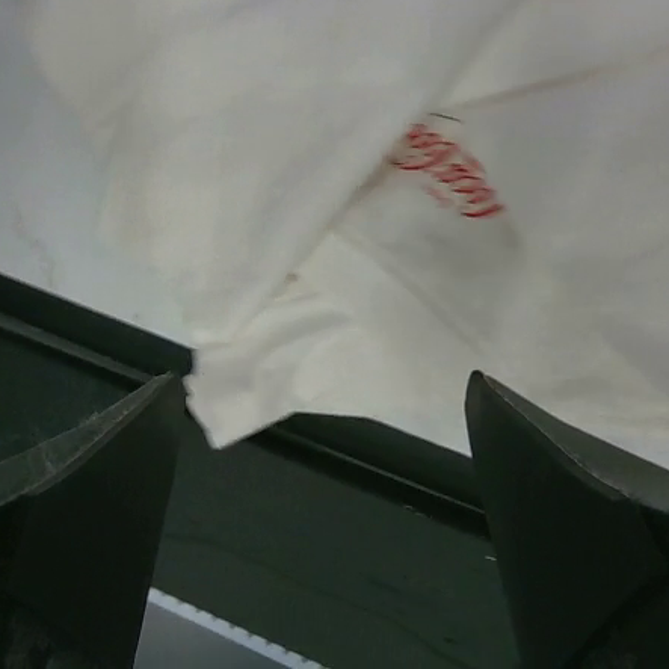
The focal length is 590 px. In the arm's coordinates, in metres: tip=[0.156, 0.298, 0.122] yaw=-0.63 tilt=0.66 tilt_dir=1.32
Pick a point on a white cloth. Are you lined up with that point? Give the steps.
White cloth: pixel (591, 234)
Spot straight below the gripper: (396, 292)
Offset right in the picture ≈ 0.074 m
Offset up in the picture ≈ 0.027 m
Picture right, in the arm's axes = (cos(yaw), sin(yaw)) = (cos(-0.63), sin(-0.63)) = (0.808, -0.589)
Picture up, in the arm's axes = (-sin(yaw), cos(yaw)) = (0.589, 0.808)
Move = offset right · picture right + offset up · picture up = 0.074 · (0.808, -0.589) + 0.027 · (0.589, 0.808) = (0.076, -0.022) m
Goal = tip + move = (0.156, 0.298) + (0.076, -0.022) = (0.232, 0.276) m
Distance to move = √(0.076² + (-0.022)²) = 0.079 m
Lined up (within 0.02 m)? 0.079 ≥ 0.02, so no
